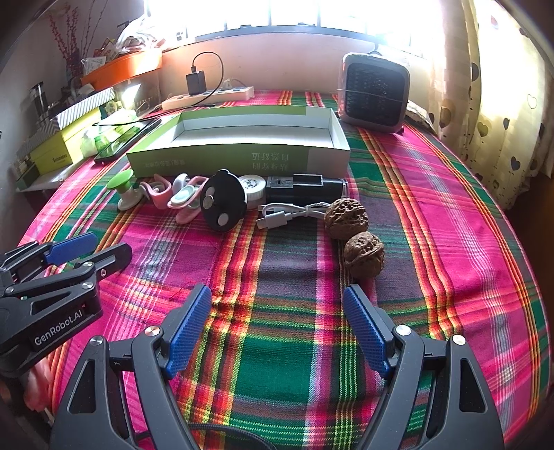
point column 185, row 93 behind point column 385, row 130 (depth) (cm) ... 26.5
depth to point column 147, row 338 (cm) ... 6.3
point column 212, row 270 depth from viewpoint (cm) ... 13.4
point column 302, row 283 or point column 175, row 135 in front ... point column 302, row 283
